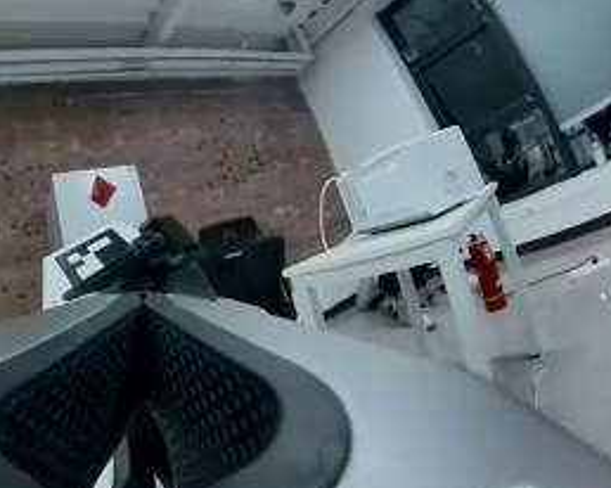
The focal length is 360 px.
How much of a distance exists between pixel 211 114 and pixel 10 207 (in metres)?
1.934

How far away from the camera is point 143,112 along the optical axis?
2602 mm

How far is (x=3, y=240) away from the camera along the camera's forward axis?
1801 mm

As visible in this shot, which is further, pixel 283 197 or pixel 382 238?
pixel 283 197

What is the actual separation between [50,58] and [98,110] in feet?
1.957

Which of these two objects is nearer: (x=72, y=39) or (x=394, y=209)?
(x=394, y=209)

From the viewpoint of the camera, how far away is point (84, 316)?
0.288 ft

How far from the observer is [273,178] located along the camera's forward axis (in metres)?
3.411

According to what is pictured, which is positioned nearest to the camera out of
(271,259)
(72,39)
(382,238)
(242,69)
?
(382,238)

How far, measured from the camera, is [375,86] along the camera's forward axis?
3467 millimetres

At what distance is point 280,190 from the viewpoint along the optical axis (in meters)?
3.449

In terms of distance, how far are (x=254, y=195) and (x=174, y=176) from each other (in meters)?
0.778

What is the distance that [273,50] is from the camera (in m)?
3.291

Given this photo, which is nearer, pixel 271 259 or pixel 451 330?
pixel 271 259

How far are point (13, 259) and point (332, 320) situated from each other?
97.99 inches

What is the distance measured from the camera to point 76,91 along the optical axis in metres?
2.216

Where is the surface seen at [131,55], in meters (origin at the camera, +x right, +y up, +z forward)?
(-1.237, 1.386, 2.216)

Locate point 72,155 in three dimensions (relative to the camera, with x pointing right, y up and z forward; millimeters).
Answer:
(-1641, 566, 2165)

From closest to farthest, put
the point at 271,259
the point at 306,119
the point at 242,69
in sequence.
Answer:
the point at 271,259
the point at 242,69
the point at 306,119

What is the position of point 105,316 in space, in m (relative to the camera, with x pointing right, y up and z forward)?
(-0.052, -0.023, 0.091)

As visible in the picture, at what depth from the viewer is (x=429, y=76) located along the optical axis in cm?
332.5

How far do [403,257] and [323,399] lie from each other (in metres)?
1.005

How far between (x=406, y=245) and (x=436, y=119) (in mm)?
2712
